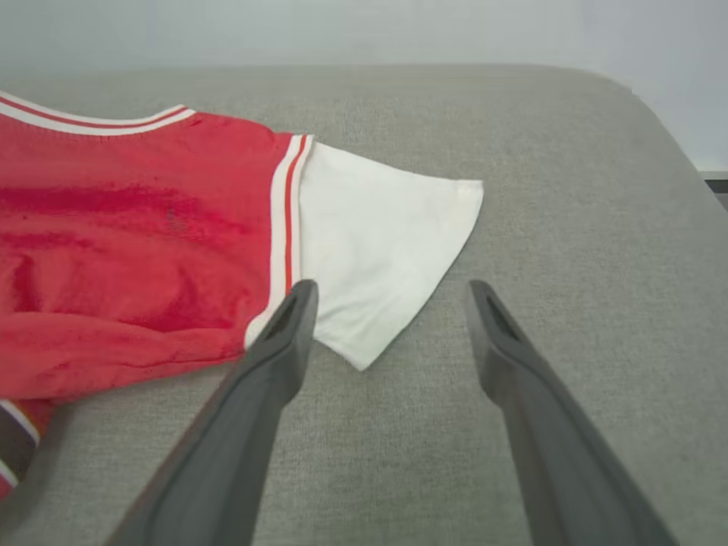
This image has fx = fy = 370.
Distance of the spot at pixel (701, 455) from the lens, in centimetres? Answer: The depth of the spot at pixel (701, 455) is 15.9 centimetres.
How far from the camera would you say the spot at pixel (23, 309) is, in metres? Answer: Relative to the camera, the spot at pixel (23, 309) sits at a depth of 0.186 metres.
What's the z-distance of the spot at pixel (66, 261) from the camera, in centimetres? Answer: Relative to the camera, the spot at pixel (66, 261) sits at a depth of 20.3 centimetres.
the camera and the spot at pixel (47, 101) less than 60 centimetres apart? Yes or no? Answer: Yes
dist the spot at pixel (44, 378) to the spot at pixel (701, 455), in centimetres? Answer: Taking depth into account, the spot at pixel (44, 378) and the spot at pixel (701, 455) are 29.2 centimetres apart.
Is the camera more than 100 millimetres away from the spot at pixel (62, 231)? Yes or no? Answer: Yes
